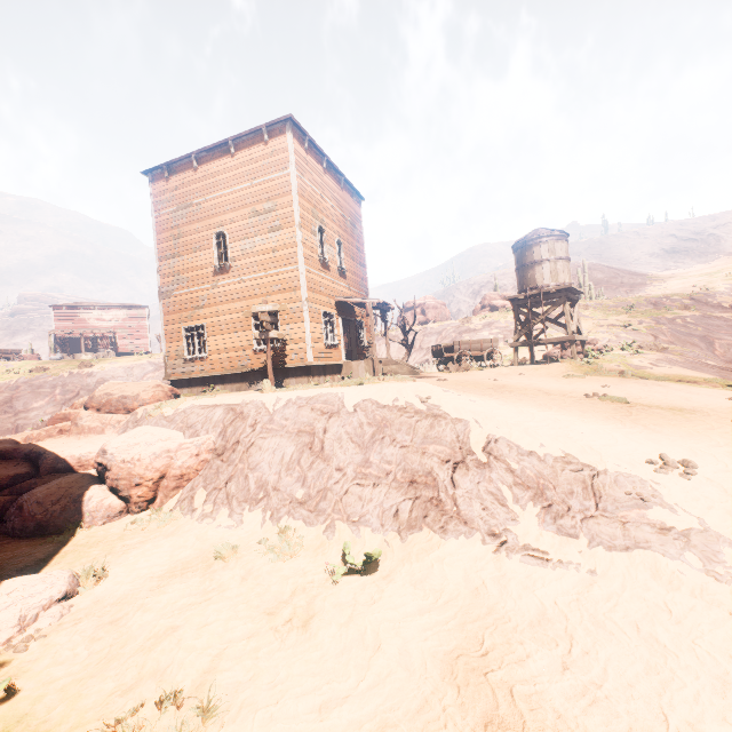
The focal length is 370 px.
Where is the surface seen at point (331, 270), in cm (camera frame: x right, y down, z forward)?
(-169, -462, 1772)

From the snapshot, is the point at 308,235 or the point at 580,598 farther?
the point at 308,235

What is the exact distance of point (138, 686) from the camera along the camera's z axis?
3.48m

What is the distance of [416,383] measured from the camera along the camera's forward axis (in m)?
9.06

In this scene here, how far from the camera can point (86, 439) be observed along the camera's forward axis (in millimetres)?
10891

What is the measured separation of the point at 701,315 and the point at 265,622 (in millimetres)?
36801

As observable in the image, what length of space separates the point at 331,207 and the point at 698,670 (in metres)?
19.2

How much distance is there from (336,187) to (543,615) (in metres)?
20.0

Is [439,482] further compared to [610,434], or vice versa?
[610,434]

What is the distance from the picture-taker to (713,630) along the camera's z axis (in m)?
3.44

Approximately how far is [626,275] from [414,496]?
68497 millimetres

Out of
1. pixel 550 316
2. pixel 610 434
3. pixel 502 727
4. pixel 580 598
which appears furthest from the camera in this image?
pixel 550 316

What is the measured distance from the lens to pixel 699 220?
241 ft

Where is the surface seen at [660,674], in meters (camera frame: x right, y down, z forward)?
(2.48, 2.60, 3.09)

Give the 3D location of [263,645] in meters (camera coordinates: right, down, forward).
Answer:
(-1.08, 2.95, 3.86)

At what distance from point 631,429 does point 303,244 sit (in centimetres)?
1301

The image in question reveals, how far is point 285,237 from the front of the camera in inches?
605

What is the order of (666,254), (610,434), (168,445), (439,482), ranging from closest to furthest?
(439,482) → (610,434) → (168,445) → (666,254)

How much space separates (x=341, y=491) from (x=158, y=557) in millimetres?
3218

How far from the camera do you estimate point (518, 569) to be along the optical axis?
4.66m

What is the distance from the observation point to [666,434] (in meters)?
7.27

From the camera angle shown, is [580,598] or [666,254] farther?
[666,254]

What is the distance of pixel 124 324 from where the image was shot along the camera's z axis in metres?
48.4
